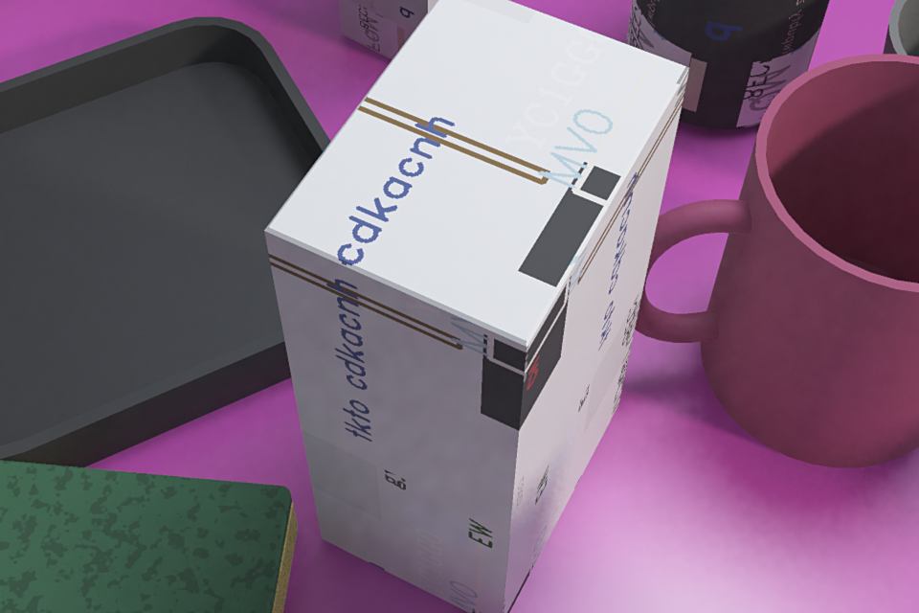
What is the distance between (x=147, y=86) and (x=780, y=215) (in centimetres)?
27.5

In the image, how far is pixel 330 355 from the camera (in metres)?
0.335

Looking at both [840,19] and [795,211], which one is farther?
[840,19]

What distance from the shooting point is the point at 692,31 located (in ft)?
1.620

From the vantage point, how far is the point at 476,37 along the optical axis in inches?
13.16

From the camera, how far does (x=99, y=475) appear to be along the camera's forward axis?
0.424 metres

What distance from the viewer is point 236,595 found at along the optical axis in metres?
0.402

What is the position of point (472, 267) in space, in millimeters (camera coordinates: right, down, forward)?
(3, -8, 296)

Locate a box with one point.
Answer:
[472,289]

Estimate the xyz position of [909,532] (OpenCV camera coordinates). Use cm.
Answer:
(14.6, 7.3, 44.4)

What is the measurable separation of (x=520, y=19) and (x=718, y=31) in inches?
6.77

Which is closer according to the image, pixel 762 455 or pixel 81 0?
pixel 762 455

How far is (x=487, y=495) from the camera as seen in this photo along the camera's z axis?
0.353 metres

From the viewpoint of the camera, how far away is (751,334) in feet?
1.404

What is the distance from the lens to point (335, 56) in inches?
21.98

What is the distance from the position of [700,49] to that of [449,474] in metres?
0.219

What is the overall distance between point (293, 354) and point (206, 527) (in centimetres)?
9.5

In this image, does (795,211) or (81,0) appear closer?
(795,211)
